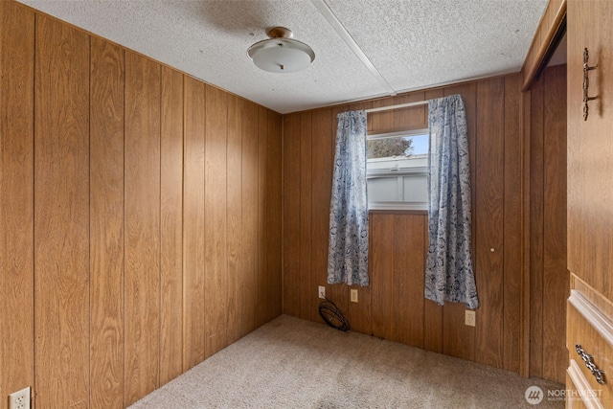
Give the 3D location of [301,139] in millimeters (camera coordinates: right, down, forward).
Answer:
(-55, -681, 3129)

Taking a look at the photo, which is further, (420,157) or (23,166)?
(420,157)

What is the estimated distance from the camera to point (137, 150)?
1.90 m

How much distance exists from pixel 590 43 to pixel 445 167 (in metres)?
1.53

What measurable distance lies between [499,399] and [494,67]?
2.19 metres

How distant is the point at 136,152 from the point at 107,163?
194mm

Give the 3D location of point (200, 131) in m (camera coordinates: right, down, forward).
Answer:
(-0.82, -0.57, 2.33)

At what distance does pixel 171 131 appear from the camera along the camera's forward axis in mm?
2117

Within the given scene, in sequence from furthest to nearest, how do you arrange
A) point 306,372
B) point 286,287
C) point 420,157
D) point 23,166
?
1. point 286,287
2. point 420,157
3. point 306,372
4. point 23,166

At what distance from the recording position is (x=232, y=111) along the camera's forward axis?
8.59ft

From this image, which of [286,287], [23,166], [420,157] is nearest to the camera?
[23,166]

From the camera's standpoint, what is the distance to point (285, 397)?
6.26ft

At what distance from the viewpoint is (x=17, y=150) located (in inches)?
54.8

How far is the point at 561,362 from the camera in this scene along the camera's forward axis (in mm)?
2033

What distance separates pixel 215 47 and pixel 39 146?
106cm

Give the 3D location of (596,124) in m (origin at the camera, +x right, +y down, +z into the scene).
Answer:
(0.78, -0.21, 0.81)

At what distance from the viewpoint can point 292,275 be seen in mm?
3199

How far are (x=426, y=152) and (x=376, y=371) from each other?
1.78 metres

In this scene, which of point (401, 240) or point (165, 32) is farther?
point (401, 240)

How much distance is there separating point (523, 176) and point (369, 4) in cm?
163

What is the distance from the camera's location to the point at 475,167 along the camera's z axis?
90.7 inches

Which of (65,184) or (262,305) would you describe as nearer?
(65,184)

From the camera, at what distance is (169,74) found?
208cm
